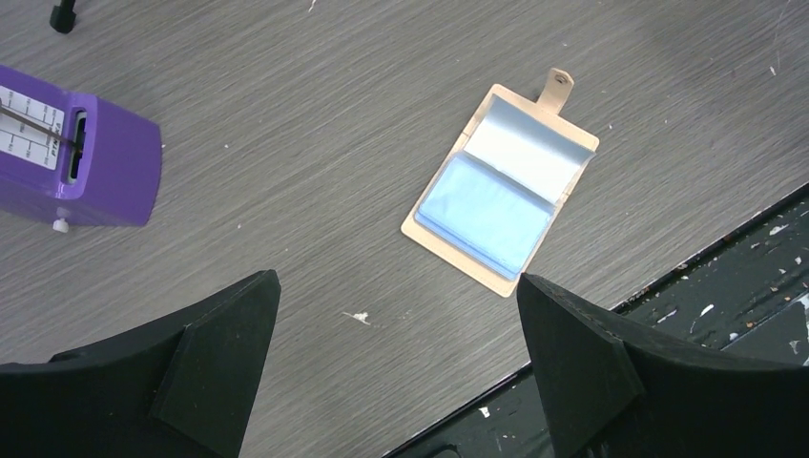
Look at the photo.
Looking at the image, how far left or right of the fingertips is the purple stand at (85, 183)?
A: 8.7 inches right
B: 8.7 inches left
B
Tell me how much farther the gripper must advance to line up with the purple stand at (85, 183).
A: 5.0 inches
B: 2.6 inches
A
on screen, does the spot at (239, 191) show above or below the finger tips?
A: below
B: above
B
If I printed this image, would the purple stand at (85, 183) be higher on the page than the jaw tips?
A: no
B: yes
B
